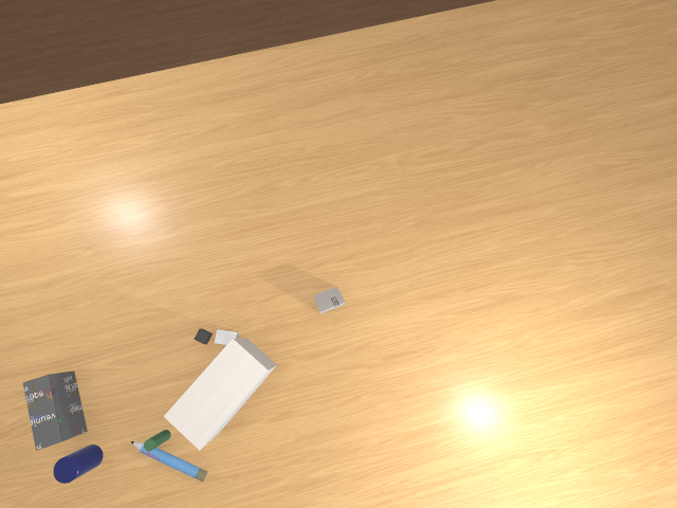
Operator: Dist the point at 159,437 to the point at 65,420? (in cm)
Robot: 16cm
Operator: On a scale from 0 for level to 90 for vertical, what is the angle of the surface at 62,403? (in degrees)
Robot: 90 deg
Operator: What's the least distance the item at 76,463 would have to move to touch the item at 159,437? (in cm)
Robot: 10cm
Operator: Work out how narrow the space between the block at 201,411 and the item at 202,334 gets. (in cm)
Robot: 5cm
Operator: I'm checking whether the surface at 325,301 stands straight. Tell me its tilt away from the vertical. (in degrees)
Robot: 27 deg
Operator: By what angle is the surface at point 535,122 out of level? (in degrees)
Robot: 0 deg
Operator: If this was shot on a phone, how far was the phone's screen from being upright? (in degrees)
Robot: 80 deg
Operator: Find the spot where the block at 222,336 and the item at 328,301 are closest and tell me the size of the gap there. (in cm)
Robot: 16cm
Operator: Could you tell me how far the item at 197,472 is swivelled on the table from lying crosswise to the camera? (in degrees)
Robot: 24 deg
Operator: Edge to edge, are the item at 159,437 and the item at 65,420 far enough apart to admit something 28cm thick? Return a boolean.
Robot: False
